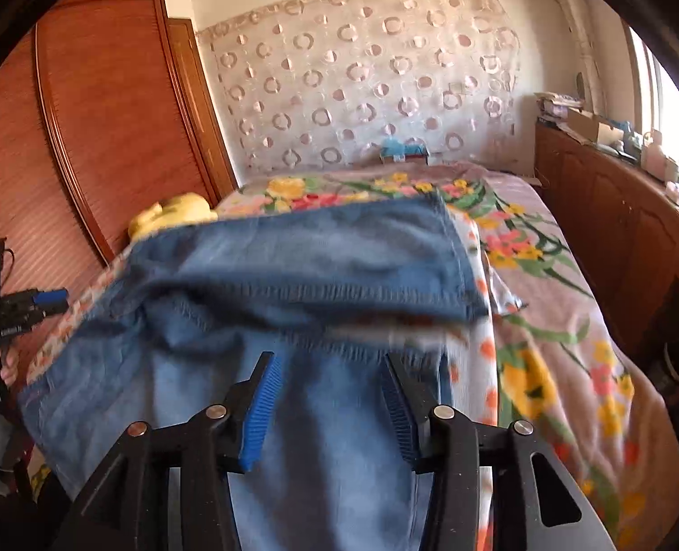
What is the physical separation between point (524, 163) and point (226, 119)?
2399 millimetres

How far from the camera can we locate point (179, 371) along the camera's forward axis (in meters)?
0.182

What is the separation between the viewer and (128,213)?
85.4 centimetres

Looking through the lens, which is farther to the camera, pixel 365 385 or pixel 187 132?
pixel 187 132

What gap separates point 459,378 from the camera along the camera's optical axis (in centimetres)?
15.6

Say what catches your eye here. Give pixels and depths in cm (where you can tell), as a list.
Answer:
- wooden wardrobe (107,119)
- wooden cabinet (610,217)
- patterned curtain (368,78): 158.3 cm

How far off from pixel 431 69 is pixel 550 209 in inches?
48.50

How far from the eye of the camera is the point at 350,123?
5.977 ft

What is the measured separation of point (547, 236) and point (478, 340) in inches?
32.24

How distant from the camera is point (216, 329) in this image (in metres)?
0.211

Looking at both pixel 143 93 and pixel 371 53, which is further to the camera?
pixel 371 53

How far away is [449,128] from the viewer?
1.662 metres

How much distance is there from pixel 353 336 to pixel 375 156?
2004 mm

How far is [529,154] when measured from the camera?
1.558 metres

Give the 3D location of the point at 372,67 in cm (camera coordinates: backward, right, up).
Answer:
(-151.8, 24.1, 145.2)

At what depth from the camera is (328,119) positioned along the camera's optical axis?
6.012 ft

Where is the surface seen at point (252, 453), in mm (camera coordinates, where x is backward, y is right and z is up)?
(-69, -26, -54)

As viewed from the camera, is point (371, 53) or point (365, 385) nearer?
point (365, 385)
